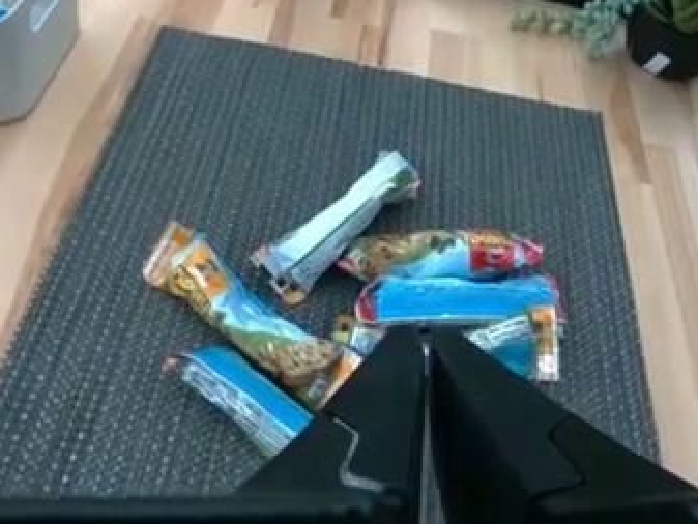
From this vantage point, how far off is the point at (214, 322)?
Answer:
14.0 inches.
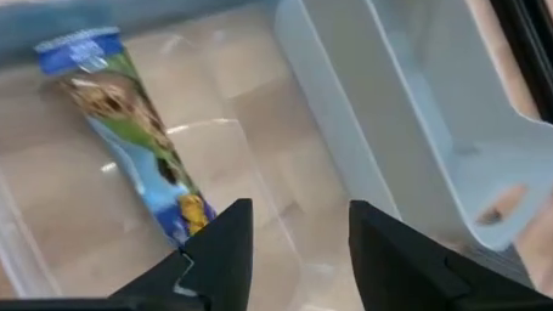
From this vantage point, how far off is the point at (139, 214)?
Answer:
7.7 inches.
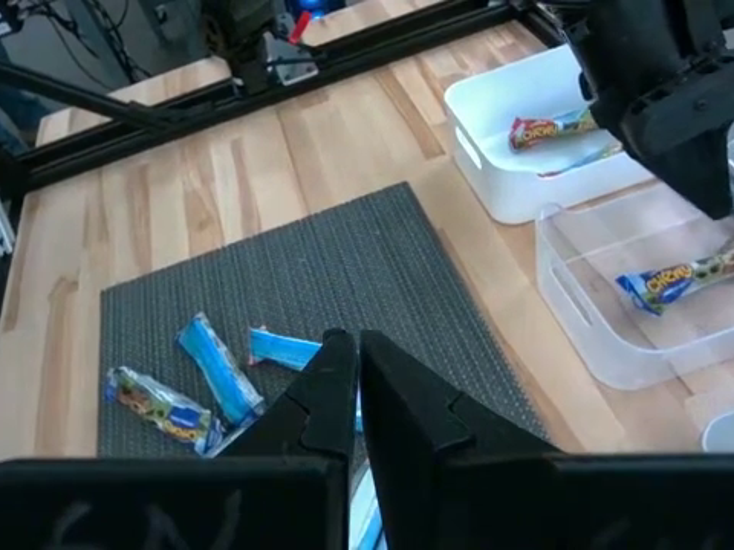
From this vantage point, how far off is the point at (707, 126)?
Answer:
9.4 inches.
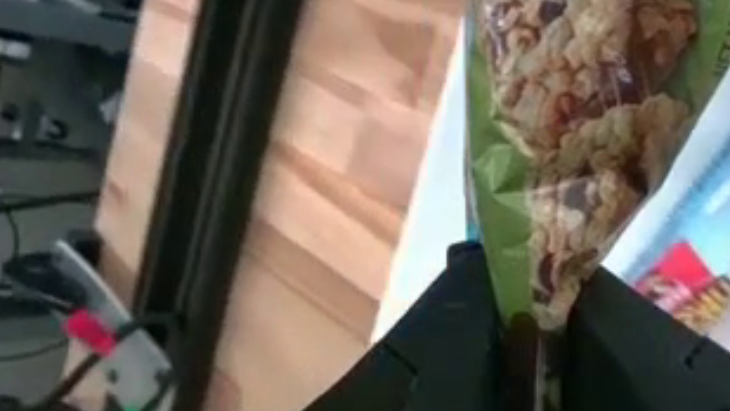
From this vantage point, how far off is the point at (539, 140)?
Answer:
2.9 inches.
